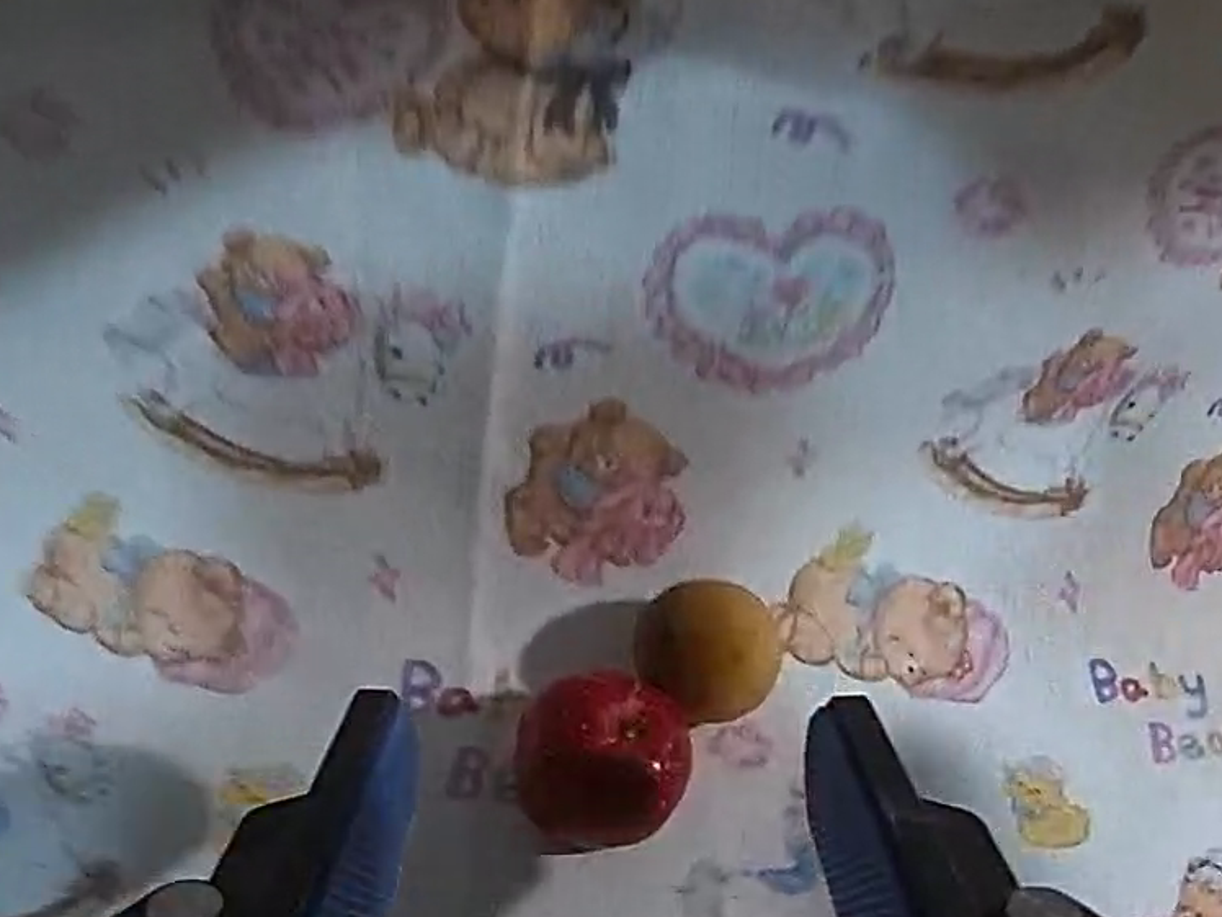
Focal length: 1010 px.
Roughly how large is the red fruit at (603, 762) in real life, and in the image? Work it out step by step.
Physical size ≈ 2.7 cm
Endpoints: (603, 670), (603, 847)
Apparent size = 847 - 670 = 177 px
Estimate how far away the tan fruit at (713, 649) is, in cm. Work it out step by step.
Physical size ≈ 2.4 cm
Endpoints: (656, 599), (767, 697)
Apparent size = sqrt((767 - 656)^2 + (697 - 599)^2) = 148 px
Depth = focal length * physical size / apparent size = 1010 * 2.4 / 148 = 16.4 cm
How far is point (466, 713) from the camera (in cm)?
16.1
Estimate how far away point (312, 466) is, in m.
0.156
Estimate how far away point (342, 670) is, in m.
0.162
